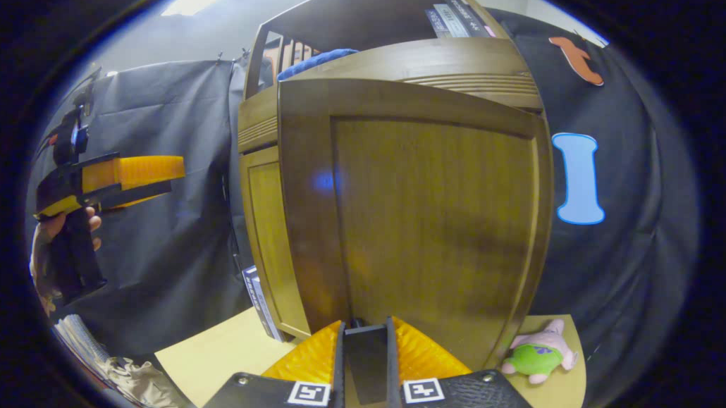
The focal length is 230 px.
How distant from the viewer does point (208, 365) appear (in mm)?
343

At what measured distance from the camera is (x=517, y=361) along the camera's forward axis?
29.3 centimetres

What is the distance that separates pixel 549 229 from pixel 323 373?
0.26 meters

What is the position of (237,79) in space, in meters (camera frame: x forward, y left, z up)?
(0.706, 0.514, 0.610)

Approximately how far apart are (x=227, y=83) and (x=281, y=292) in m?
0.94

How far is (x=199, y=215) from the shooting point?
62.9cm

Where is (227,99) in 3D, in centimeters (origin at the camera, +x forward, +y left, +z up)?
(69.5, 53.2, 49.2)

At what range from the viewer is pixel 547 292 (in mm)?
488

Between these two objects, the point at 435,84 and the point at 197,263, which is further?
the point at 197,263

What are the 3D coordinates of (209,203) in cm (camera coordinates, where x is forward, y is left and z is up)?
(65.7, 53.1, 1.9)

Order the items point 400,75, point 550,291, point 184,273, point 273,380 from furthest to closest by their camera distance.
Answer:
point 184,273 > point 550,291 > point 400,75 > point 273,380

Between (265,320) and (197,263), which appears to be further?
(197,263)

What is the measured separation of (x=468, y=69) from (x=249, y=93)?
41.4 cm

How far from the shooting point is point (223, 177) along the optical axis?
0.69m

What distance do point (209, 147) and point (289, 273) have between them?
1.944ft

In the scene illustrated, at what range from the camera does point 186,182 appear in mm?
586

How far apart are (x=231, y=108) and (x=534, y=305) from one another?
4.407 ft

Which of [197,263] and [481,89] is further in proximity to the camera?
[197,263]

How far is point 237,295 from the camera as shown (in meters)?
0.73

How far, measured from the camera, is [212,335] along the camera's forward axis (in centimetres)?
49.0

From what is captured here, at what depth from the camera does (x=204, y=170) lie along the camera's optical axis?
2.056 ft

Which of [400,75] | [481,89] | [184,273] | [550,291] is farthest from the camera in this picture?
[184,273]

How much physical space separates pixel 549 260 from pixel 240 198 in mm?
1039
